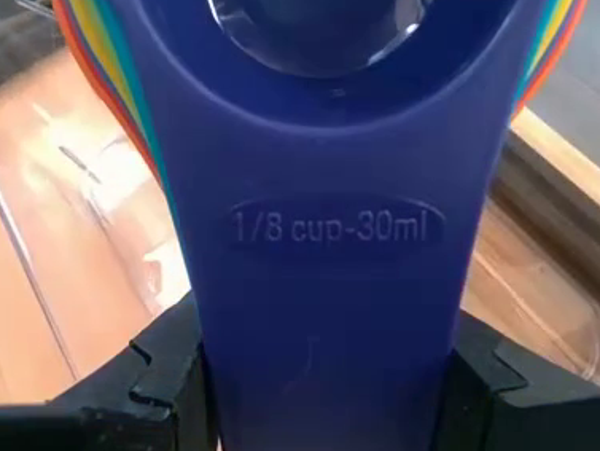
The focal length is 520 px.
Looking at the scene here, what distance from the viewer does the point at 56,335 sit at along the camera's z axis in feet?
0.79

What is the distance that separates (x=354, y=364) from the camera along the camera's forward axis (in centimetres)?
7.5

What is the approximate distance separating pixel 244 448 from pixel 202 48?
6.2 cm

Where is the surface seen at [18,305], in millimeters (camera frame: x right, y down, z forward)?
(-142, 40, 248)

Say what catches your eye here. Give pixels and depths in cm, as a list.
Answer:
- measuring cups (331, 112): 6.2 cm
- stacked handles (331, 321): 7.1 cm

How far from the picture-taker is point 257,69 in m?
0.07

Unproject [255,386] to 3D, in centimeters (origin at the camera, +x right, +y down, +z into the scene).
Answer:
(-0.7, 2.4, 7.7)

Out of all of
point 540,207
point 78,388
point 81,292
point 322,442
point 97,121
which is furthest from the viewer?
point 97,121

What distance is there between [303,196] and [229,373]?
0.03m

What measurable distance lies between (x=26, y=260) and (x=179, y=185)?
0.768ft

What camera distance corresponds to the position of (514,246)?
0.23 m

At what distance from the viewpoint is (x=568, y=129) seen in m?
0.24

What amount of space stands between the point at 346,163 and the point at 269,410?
4.1 centimetres

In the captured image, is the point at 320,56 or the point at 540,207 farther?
the point at 540,207

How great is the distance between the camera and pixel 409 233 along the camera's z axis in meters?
0.07

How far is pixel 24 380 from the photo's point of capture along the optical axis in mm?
232

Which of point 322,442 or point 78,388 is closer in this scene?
point 78,388

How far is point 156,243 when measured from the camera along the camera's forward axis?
0.827 ft
